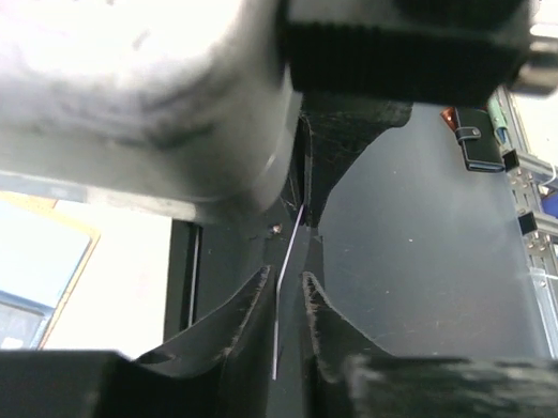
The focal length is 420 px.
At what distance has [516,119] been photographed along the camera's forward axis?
2.615 feet

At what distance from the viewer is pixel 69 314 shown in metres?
0.32

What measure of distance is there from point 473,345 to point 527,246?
0.767 feet

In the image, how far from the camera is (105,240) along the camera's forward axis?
14.07 inches

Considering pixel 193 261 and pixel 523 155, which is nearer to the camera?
pixel 193 261

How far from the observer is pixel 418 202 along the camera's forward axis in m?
0.56

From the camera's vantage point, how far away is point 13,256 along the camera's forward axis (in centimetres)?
31.5

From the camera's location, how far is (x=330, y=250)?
458mm

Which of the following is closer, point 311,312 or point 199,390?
point 199,390

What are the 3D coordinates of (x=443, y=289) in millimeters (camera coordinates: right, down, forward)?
(206, 100, 511)

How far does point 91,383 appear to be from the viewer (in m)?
0.03

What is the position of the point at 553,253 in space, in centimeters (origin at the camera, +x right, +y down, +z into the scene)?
(44.4, 7.2, 65.2)

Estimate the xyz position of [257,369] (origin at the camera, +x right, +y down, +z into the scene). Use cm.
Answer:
(-0.4, 3.2, 8.4)

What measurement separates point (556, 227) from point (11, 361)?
77.6 cm

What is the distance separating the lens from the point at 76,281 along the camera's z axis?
1.089 feet

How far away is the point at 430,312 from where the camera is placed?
485 mm

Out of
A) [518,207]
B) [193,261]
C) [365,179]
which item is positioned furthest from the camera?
[518,207]

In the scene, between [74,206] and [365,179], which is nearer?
[74,206]

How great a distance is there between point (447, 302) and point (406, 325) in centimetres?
8.0

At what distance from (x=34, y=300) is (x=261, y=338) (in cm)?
28.3

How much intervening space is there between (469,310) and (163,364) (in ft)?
1.74

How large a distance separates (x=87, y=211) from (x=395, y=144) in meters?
0.40

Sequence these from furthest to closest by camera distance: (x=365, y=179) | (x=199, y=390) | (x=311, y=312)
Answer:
1. (x=365, y=179)
2. (x=311, y=312)
3. (x=199, y=390)
